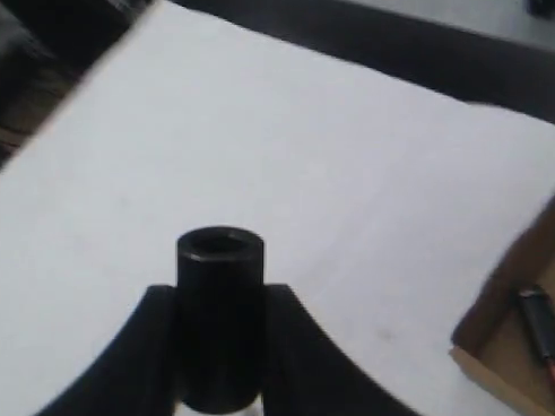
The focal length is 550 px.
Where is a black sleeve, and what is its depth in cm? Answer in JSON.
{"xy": [218, 265], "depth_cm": 10.2}
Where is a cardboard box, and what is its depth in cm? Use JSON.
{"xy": [503, 352], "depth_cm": 31.7}
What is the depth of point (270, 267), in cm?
41.0
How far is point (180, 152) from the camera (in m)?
0.52
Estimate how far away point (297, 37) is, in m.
0.54
